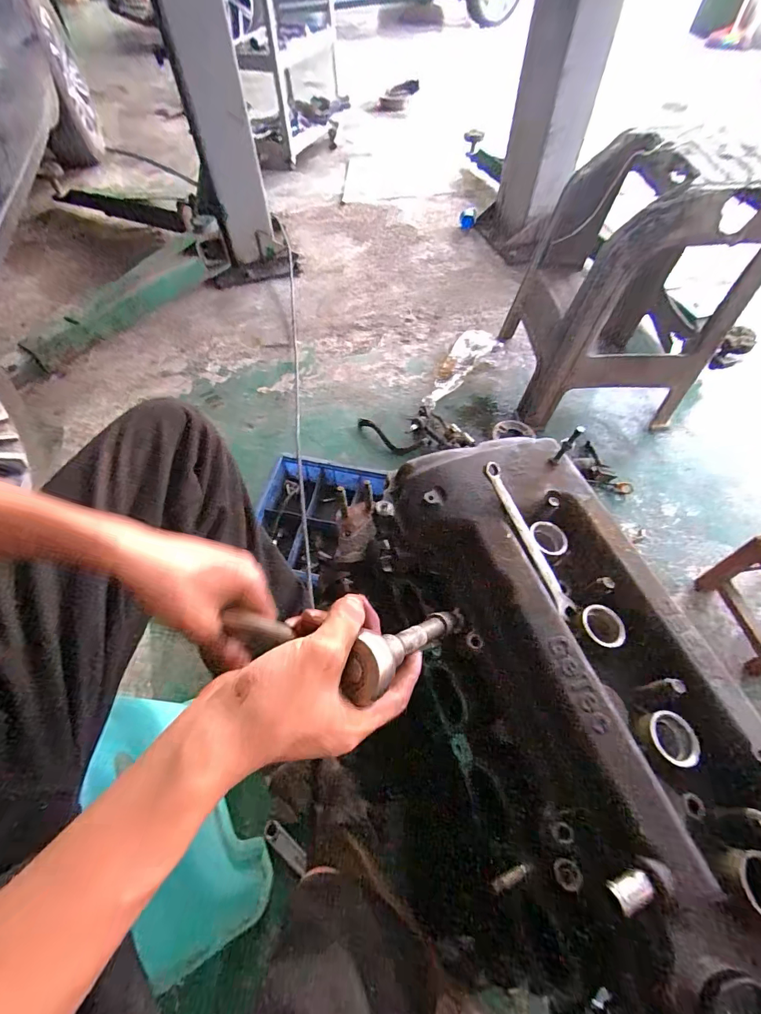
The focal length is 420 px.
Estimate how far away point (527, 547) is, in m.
0.39
